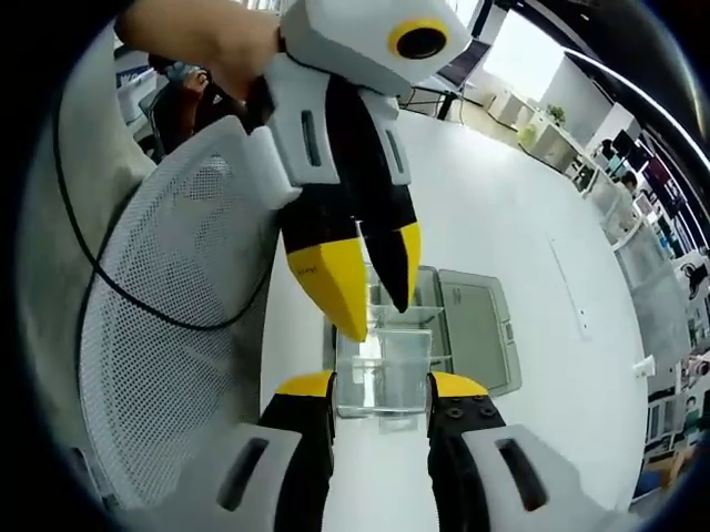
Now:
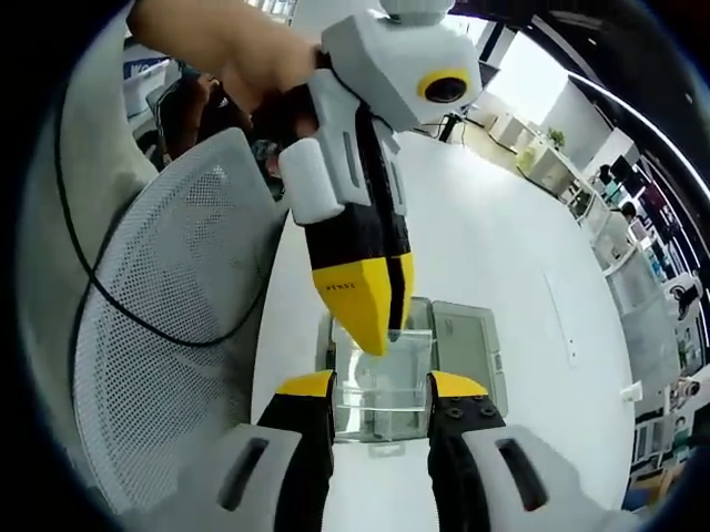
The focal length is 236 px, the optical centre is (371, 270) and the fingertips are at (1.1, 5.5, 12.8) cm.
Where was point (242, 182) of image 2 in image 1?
[240, 168]
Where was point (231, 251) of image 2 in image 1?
[232, 235]
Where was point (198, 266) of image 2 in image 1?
[200, 251]
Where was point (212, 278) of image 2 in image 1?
[215, 263]
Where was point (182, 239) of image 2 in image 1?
[184, 226]
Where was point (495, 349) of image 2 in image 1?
[505, 319]
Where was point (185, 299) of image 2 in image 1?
[189, 284]
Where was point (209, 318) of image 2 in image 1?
[213, 302]
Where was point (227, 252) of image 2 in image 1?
[229, 236]
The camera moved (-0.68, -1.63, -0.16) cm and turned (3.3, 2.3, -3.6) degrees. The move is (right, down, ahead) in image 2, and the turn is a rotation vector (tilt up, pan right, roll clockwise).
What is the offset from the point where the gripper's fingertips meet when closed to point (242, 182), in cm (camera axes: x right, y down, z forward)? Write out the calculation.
In image 1: (240, 168)
Lens distortion: too large to triangulate
Estimated depth: about 24.5 cm
Right of the camera: about -16.1 cm
Down from the camera: about -11.0 cm
From the fingertips = (right, down, depth) - fingertips = (-16.1, -11.0, 24.5) - (1.1, 5.5, 12.8) = (-17.2, -16.5, 11.7) cm
Is that point where the fingertips would close? no
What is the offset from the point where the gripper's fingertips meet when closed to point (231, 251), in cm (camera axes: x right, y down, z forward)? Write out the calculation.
In image 1: (232, 235)
Lens distortion: too large to triangulate
Estimated depth: about 25.0 cm
Right of the camera: about -17.2 cm
Down from the camera: about -2.4 cm
From the fingertips = (right, down, depth) - fingertips = (-17.2, -2.4, 25.0) - (1.1, 5.5, 12.8) = (-18.3, -7.9, 12.2) cm
Is that point where the fingertips would close? no
